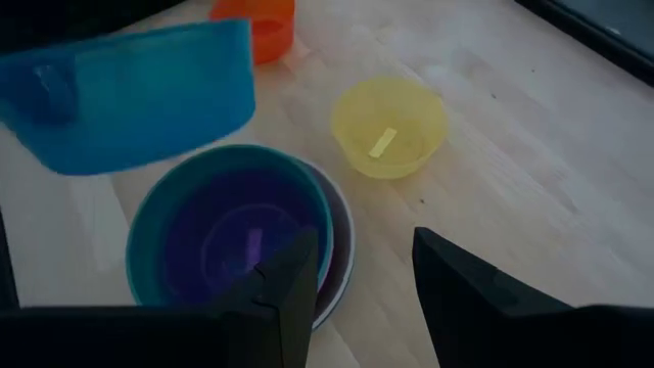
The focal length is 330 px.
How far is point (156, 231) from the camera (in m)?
0.259
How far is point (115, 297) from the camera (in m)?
0.326
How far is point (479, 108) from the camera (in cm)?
40.3
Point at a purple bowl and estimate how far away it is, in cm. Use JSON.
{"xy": [234, 240], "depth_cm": 29.6}
